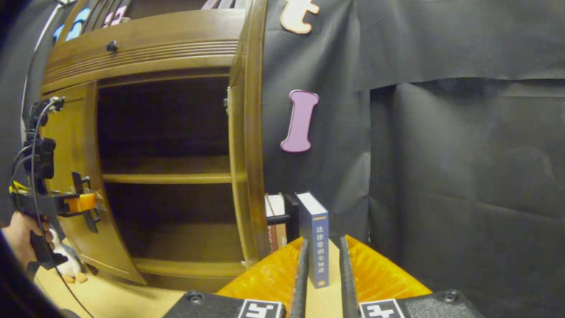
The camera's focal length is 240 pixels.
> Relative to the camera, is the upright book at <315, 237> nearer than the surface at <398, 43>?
Yes
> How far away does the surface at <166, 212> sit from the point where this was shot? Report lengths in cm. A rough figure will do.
Somewhere near 79 cm.
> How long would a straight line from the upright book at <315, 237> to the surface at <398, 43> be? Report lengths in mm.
849 mm
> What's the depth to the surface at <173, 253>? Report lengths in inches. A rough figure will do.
About 23 in from the camera.
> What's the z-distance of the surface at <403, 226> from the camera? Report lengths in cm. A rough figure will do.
It's about 81 cm away.
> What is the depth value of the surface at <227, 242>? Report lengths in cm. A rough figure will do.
I'd say 68 cm.
